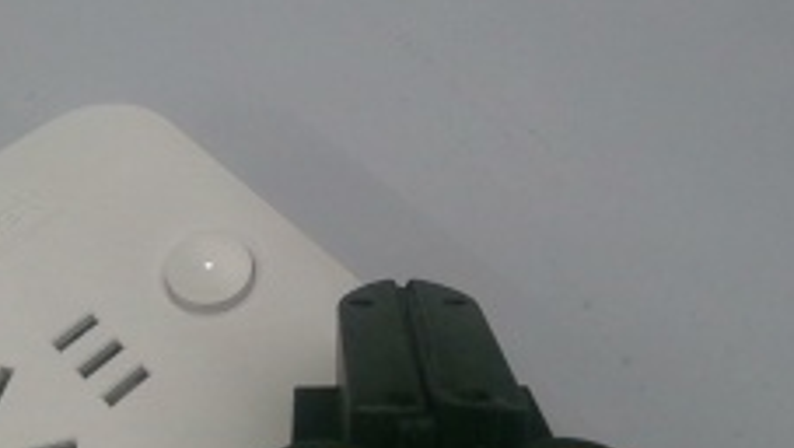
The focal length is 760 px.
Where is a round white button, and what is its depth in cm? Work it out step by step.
Position in the image: (208, 264)
Opposite edges: (166, 273), (253, 273)
Span in pixels = 253 − 166 = 87 px
Physical span ≈ 1.4 cm
Distance from the camera = focal length × physical span ÷ span in pixels = 760 × 1.4 ÷ 87 = 12.2 cm
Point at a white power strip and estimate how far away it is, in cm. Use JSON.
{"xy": [78, 316], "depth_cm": 12.0}
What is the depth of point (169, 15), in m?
0.201
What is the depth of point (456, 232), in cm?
16.8
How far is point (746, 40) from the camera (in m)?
0.203
